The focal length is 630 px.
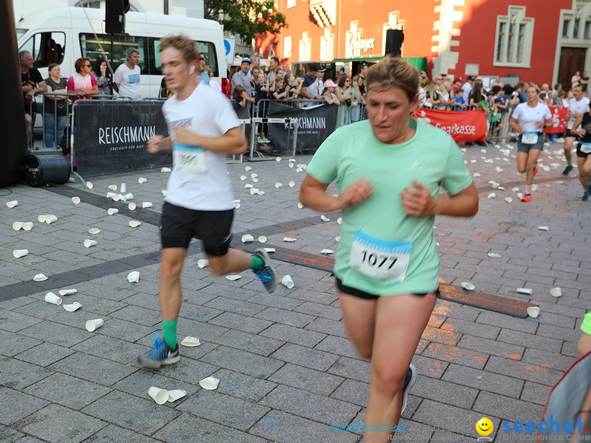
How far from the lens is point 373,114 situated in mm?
2560

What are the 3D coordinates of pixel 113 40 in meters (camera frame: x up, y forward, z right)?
(4.56, 15.84, -4.58)

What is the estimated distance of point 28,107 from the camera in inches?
452

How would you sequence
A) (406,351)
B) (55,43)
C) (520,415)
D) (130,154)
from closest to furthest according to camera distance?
(406,351) → (520,415) → (130,154) → (55,43)

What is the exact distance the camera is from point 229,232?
156 inches

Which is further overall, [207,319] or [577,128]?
[577,128]

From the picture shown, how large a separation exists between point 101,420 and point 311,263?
328cm

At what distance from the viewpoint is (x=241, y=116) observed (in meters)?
13.1

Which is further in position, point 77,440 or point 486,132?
point 486,132

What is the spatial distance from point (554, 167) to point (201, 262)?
11.7 metres

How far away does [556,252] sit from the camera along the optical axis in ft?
23.5

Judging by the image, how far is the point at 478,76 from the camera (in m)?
30.1

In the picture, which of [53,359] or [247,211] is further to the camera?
[247,211]

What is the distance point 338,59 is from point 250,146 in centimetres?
2561

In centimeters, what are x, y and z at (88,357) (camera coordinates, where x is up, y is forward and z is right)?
(-84, 388, -128)

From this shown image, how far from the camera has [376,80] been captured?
2.56m

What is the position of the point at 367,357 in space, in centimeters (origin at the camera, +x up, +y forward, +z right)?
(-61, 287, 33)

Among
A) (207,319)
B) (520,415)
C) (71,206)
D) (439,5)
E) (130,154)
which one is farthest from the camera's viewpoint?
(439,5)

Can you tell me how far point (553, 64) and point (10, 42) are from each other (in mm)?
29608

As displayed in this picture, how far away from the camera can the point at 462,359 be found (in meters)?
4.13

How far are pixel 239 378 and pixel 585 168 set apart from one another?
8.75m

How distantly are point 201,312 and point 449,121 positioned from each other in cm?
1474

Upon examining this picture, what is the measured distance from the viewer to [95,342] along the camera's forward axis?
4.12 meters
